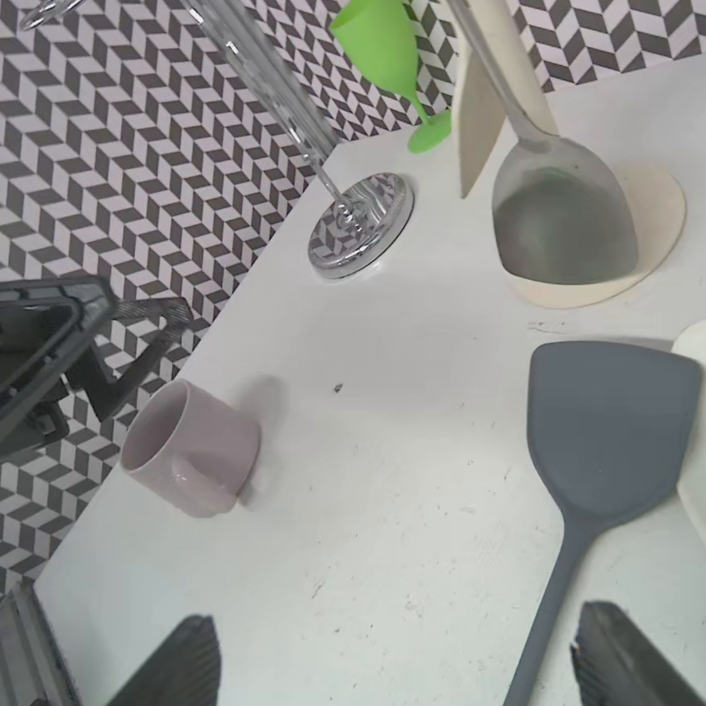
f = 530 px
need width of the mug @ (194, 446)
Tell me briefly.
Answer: About 12.6 centimeters, judging by the image.
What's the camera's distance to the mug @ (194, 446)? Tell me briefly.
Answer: 45.5 centimeters or so.
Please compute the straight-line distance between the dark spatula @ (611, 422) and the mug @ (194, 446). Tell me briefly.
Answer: Somewhere around 32.5 centimeters.
